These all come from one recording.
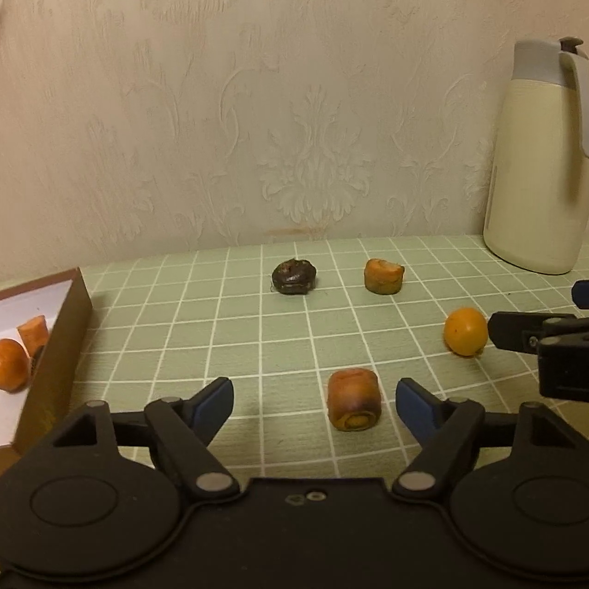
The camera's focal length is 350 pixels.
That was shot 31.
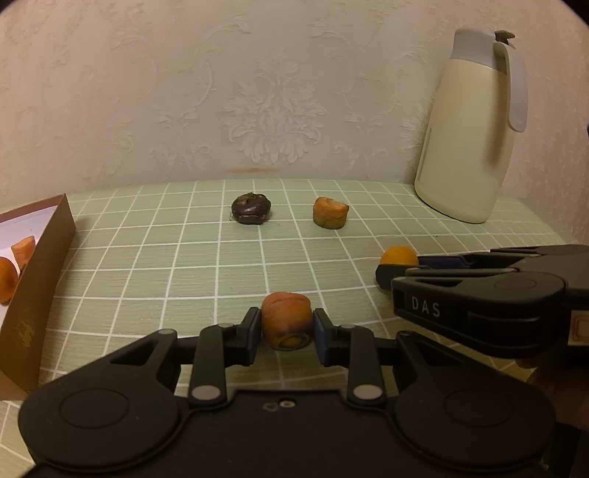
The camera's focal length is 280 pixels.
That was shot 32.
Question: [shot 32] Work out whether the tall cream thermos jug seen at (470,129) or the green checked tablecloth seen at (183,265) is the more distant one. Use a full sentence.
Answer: When the tall cream thermos jug seen at (470,129) and the green checked tablecloth seen at (183,265) are compared by camera distance, the farther is the tall cream thermos jug.

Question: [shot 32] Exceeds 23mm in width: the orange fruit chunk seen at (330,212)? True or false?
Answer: true

